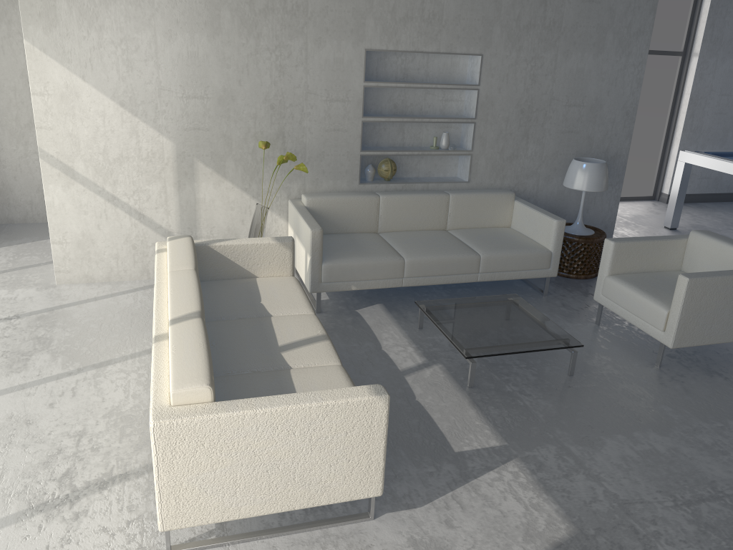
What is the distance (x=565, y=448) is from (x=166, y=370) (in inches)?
72.7

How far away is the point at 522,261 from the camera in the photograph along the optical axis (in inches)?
179

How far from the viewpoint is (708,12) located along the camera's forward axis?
7097 millimetres

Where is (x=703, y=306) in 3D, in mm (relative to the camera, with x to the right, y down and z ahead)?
(1915, 177, 3610)

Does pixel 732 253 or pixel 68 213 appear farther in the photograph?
pixel 68 213

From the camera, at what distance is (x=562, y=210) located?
18.1 ft

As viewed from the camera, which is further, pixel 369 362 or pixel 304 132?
pixel 304 132

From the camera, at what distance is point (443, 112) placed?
5.11 m

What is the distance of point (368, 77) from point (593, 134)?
199 cm

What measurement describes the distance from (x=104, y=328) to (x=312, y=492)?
2.21 meters

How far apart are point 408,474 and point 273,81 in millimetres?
2922

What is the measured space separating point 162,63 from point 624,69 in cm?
362

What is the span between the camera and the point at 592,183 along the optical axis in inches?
194

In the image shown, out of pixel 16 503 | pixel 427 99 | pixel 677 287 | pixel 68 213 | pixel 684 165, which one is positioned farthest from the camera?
pixel 684 165

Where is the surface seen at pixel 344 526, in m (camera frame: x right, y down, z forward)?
(-0.08, 0.96, 2.43)

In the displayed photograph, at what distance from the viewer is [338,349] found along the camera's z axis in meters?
3.79

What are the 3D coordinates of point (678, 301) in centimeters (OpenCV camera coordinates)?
(176, 15, 358)

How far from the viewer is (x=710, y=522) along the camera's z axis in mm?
2550

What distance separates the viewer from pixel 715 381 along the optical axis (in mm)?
3651

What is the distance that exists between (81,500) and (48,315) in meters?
1.90

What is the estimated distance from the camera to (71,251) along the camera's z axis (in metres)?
4.46

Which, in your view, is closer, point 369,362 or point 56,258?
point 369,362

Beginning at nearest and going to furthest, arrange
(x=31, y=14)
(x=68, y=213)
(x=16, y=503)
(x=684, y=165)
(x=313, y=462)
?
1. (x=313, y=462)
2. (x=16, y=503)
3. (x=31, y=14)
4. (x=68, y=213)
5. (x=684, y=165)
